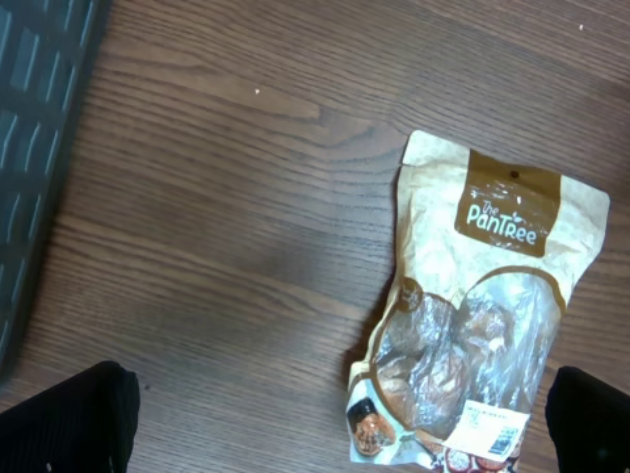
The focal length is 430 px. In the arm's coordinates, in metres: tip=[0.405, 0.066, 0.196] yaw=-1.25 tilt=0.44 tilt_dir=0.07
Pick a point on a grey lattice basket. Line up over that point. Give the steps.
Grey lattice basket: pixel (4, 51)
Where the gripper would land: (297, 276)
Error right in the picture ≈ -0.124 m
Error up in the picture ≈ 0.106 m
Picture right, in the arm's axes = (cos(yaw), sin(yaw)) = (cos(-1.25), sin(-1.25)) = (0.315, -0.949)
Picture up, in the arm's axes = (-sin(yaw), cos(yaw)) = (0.949, 0.315)
Move = error right · picture right + error up · picture up = -0.124 · (0.315, -0.949) + 0.106 · (0.949, 0.315) = (0.062, 0.151) m
New position = tip + move = (0.405, 0.066) + (0.062, 0.151) = (0.467, 0.217) m
Distance to move = √(0.062² + 0.151²) = 0.163 m
Lined up already (within 0.02 m)? 0.163 ≥ 0.02, so no
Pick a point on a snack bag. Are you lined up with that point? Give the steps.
Snack bag: pixel (503, 222)
Where the gripper would land: (297, 276)
Error right in the picture ≈ 0.138 m
Error up in the picture ≈ 0.039 m
Picture right, in the arm's axes = (cos(yaw), sin(yaw)) = (cos(-1.25), sin(-1.25)) = (0.315, -0.949)
Picture up, in the arm's axes = (-sin(yaw), cos(yaw)) = (0.949, 0.315)
Move = error right · picture right + error up · picture up = 0.138 · (0.315, -0.949) + 0.039 · (0.949, 0.315) = (0.080, -0.119) m
New position = tip + move = (0.405, 0.066) + (0.080, -0.119) = (0.485, -0.053) m
Distance to move = √(0.080² + (-0.119)²) = 0.143 m
Lined up (within 0.02 m)? 0.143 ≥ 0.02, so no
